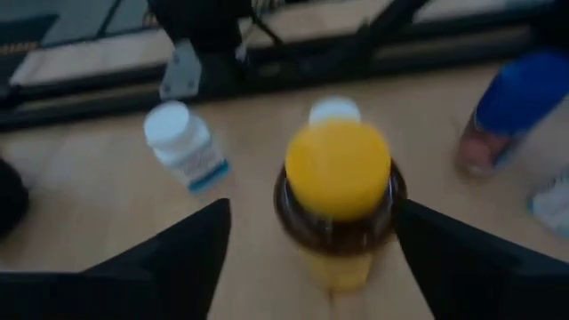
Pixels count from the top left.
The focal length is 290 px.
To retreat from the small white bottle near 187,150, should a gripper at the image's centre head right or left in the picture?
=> Right.
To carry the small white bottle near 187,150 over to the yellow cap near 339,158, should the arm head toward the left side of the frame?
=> No.
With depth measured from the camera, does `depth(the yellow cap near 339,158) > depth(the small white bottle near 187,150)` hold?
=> No.
